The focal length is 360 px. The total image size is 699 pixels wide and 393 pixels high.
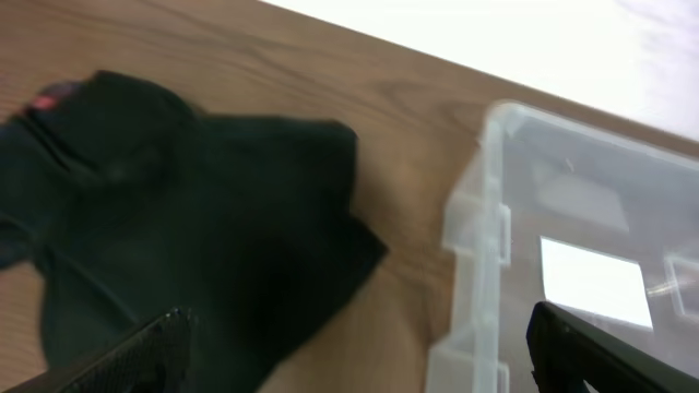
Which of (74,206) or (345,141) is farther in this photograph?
(345,141)

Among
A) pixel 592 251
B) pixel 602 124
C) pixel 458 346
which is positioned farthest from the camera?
pixel 602 124

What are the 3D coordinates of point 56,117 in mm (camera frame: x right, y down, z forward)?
(-241, -66, 287)

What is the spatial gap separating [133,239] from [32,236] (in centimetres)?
6.8

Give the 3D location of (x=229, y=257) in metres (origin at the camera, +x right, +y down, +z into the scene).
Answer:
(-0.084, 0.041, 0.245)

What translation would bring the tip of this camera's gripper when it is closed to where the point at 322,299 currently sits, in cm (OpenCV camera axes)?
(-2.0, 4.1, 16.5)

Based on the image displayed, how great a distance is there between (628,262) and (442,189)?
0.747 ft

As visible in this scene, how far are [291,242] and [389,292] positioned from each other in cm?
13.1

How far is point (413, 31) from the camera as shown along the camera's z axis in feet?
1.652

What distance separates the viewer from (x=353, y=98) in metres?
0.460

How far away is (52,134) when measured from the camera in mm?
273

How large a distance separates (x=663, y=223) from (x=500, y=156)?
251 mm

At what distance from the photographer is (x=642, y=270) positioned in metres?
0.402

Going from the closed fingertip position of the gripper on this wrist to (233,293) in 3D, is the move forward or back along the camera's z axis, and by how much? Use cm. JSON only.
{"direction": "forward", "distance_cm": 14.2}

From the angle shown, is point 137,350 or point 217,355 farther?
point 217,355

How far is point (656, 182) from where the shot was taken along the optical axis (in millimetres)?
335

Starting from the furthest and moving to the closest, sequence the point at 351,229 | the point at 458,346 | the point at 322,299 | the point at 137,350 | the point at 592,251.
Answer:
the point at 592,251 → the point at 458,346 → the point at 351,229 → the point at 322,299 → the point at 137,350

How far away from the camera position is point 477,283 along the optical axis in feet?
0.755

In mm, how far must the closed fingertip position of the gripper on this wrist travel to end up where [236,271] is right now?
168

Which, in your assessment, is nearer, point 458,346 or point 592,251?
point 458,346

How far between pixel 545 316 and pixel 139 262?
0.766ft

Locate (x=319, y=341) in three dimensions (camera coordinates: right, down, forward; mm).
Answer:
(-28, 128, 316)

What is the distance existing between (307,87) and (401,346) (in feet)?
1.063

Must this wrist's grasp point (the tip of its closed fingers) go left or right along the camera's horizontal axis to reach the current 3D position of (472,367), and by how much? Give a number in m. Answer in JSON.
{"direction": "right", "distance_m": 0.070}

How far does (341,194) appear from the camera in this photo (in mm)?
299

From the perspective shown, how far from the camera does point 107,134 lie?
11.03 inches

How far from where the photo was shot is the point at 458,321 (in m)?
0.342
